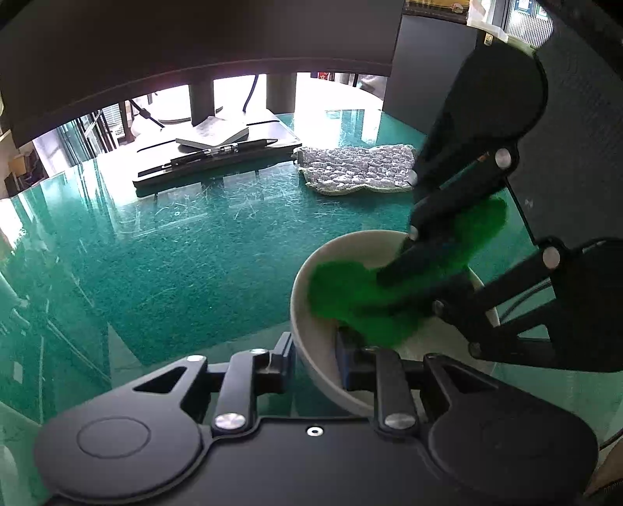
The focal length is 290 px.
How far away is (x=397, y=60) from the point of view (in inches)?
17.29

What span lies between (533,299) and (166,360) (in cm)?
30.4

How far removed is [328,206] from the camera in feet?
0.914

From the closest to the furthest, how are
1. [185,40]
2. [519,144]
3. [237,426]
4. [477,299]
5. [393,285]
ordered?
[237,426] < [519,144] < [477,299] < [393,285] < [185,40]

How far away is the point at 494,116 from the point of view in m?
0.098

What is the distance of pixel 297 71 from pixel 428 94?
10.09 inches

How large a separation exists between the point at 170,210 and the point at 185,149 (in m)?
0.117

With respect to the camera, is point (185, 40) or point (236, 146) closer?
point (185, 40)

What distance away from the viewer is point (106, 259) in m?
0.210

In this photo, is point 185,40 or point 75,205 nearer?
point 185,40

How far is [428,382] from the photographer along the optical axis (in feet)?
0.271

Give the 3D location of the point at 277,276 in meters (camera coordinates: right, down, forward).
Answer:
(-0.029, 0.007, 0.213)

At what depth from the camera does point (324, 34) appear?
0.919 feet

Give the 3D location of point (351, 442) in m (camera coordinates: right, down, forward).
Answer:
(0.008, 0.038, 0.054)

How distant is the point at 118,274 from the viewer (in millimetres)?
200

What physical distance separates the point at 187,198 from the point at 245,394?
25.6cm

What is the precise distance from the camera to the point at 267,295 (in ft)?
0.660

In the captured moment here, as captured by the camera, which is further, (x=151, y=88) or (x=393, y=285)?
(x=151, y=88)

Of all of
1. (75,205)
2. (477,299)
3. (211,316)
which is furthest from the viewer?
(75,205)

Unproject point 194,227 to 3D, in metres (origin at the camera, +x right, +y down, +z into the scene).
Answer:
(-0.111, -0.037, 0.245)

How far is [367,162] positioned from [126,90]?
1.003ft

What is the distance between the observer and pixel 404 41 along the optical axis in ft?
1.315

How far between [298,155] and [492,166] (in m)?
0.259
